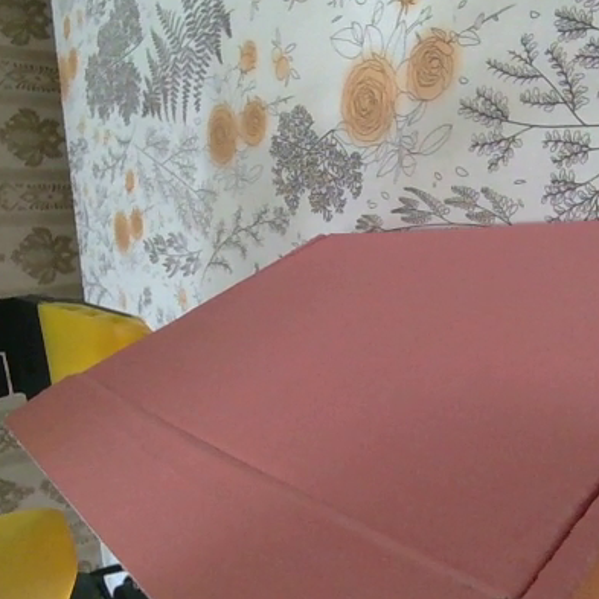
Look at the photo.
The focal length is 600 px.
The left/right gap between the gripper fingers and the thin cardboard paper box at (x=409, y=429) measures 8mm right.
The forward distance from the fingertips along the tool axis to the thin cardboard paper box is 19mm.
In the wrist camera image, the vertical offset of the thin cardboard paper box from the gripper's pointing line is 6mm up.
